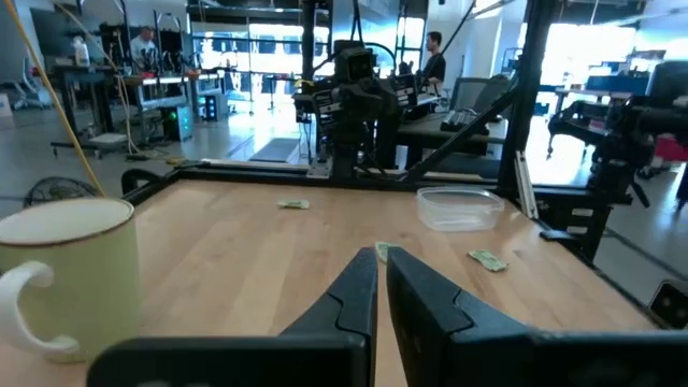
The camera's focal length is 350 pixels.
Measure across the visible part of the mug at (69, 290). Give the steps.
True size ~ 14.4 cm
Edges: (69, 200), (69, 361)
Size in pixels = 361 - 200 = 161 px
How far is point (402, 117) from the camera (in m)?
1.29
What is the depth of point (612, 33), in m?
4.35
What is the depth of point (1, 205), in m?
2.80
